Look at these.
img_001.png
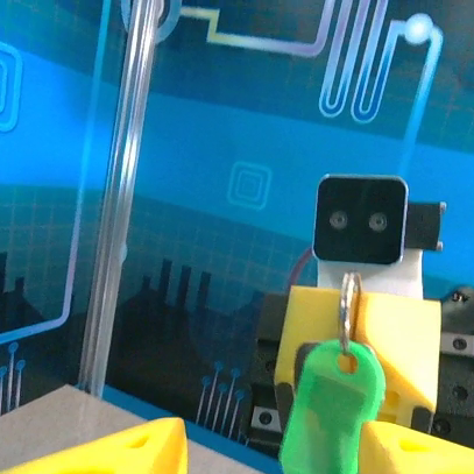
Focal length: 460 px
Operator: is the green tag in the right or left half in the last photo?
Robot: Right.
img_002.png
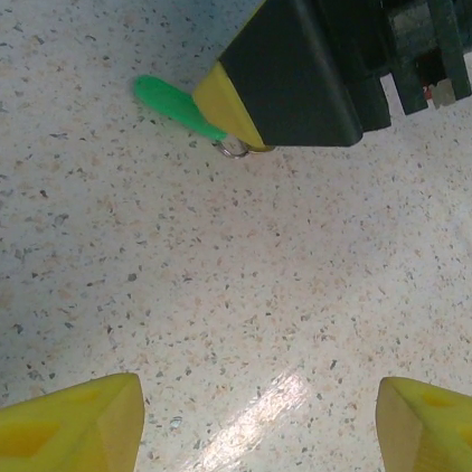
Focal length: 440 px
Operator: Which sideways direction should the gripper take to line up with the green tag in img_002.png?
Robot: Left.
